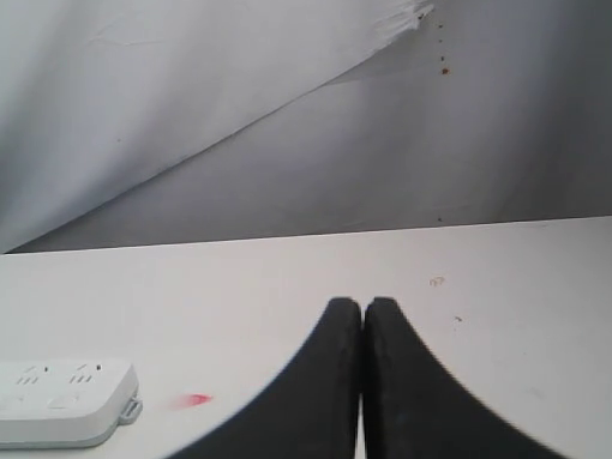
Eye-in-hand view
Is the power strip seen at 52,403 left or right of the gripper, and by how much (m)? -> Left by 0.208 metres
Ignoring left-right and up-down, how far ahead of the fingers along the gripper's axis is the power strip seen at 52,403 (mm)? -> 240 millimetres
